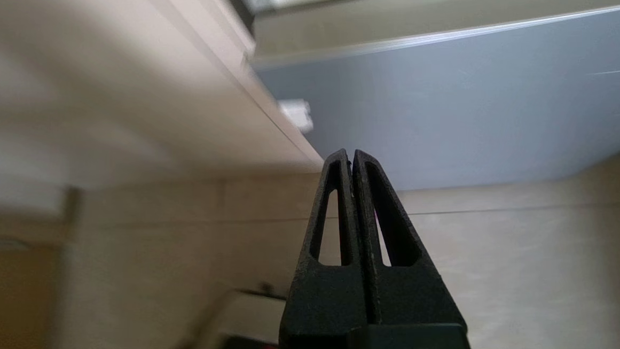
### What depth does the camera see point (70, 114) at (inches)?
The z-distance from the camera to point (70, 114) is 27.7 in.

### What depth does the camera see point (538, 271) at (inches)?
The z-distance from the camera to point (538, 271) is 36.9 in.

### What depth does the camera see point (178, 153) at (inches)?
The z-distance from the camera to point (178, 153) is 36.9 in.

### What depth does the camera see point (534, 341) at (inches)?
The z-distance from the camera to point (534, 341) is 35.4 in.

